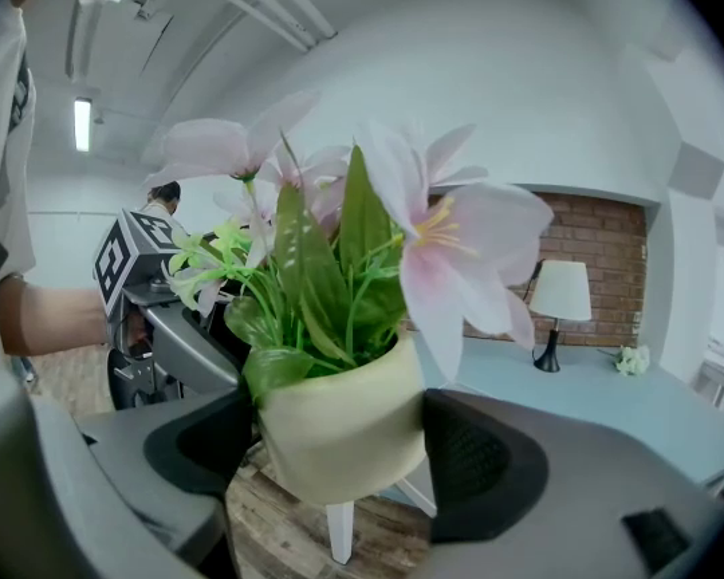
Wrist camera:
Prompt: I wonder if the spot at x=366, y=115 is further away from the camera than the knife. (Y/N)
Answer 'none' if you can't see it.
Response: none

Prompt: What's the camera's distance to the pale green pot? Answer 'none' if you can't see it.
Response: about 2.4 inches

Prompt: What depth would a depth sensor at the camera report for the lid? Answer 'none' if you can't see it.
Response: none

Prompt: How far back from the lens is the spot at x=460, y=162?
Response: about 28.0 inches

Prompt: At what distance from the camera does the spot at x=465, y=331 appear?
Response: about 35.7 inches

